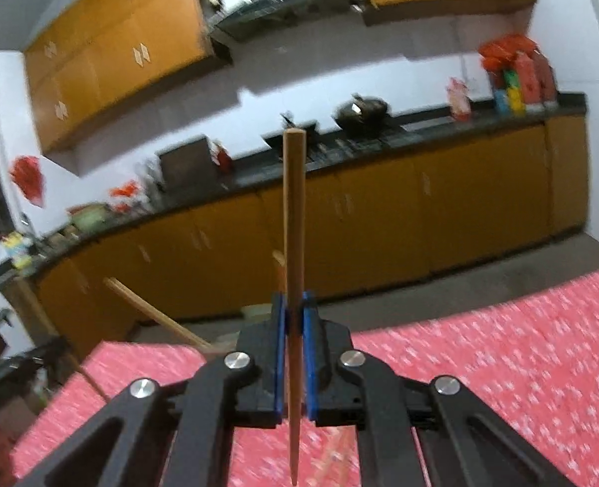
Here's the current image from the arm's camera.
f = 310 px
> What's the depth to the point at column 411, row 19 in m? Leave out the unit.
1.47
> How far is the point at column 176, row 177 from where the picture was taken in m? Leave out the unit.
1.99
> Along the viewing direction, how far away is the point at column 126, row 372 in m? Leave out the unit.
0.52
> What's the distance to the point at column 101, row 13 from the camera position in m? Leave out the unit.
1.26
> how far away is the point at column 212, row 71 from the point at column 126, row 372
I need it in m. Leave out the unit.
1.83
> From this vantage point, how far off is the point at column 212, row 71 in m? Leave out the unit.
1.70
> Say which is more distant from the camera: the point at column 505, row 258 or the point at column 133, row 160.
point at column 133, row 160
